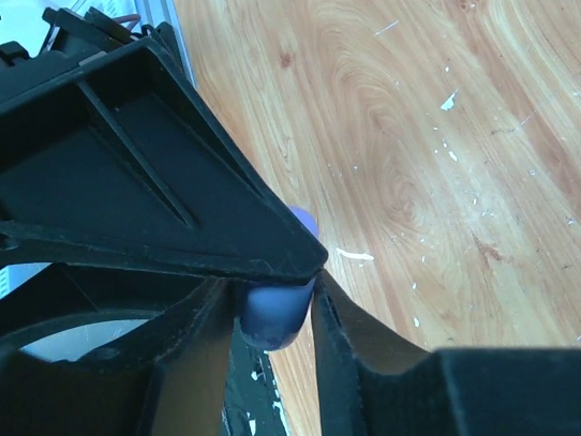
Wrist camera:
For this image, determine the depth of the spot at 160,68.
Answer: 4.6 in.
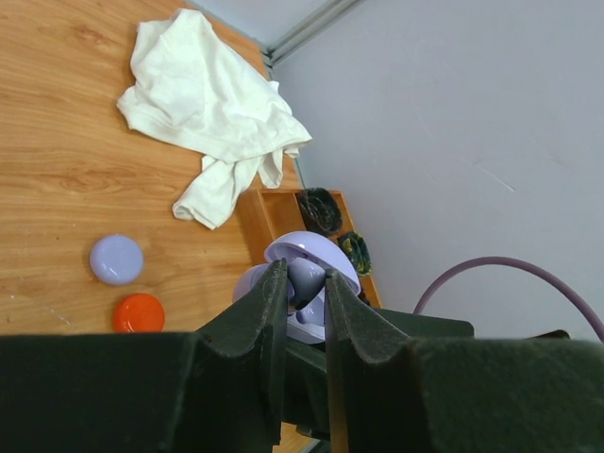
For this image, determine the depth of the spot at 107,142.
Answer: 15.8 in.
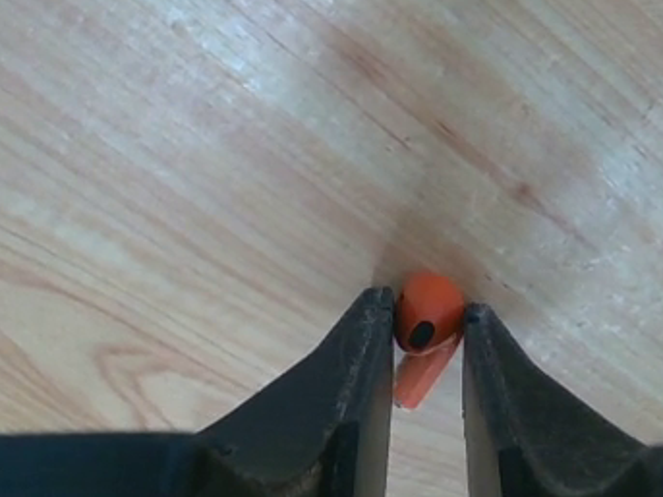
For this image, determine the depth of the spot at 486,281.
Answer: 5.8 in.
